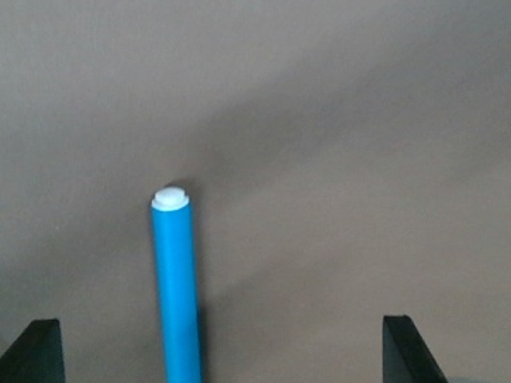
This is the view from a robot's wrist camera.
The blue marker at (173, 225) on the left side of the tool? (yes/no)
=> yes
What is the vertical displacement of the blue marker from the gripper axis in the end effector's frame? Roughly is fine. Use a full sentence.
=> In the gripper's frame, the blue marker sits relative to its pointing line, up or down, at 14 millimeters up.
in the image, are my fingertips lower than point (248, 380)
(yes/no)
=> No.
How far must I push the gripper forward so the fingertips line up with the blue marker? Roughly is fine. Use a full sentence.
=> Projected onto the approach axis, the distance from the fingertips to the blue marker comes to 61 millimeters.
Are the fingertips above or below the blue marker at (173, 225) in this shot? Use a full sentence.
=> In the shot, the fingertips are below the blue marker at (173, 225).
